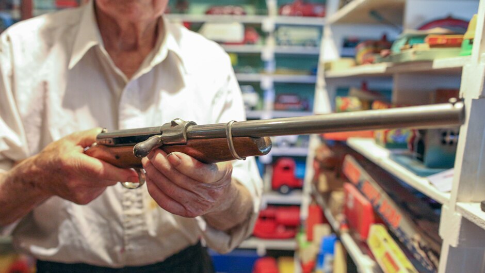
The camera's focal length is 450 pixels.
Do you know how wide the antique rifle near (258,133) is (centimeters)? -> A grasp on the antique rifle near (258,133) requires a jaw opening of about 5.3 centimeters.
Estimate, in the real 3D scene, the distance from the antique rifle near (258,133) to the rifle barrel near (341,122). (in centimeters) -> A string stretched from the antique rifle near (258,133) to the rifle barrel near (341,122) would measure 12.9 centimeters.
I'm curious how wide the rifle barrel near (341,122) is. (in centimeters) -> A gripper closing on the rifle barrel near (341,122) needs an opening of about 2.3 centimeters.
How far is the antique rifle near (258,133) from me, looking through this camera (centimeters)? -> The distance from the camera to the antique rifle near (258,133) is 69.5 centimeters.
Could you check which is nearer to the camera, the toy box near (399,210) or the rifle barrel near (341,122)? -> Of the toy box near (399,210) and the rifle barrel near (341,122), the one in front from the camera's view is the rifle barrel.
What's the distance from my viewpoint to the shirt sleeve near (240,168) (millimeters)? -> Measured from the camera, the shirt sleeve near (240,168) is 1010 millimeters away.
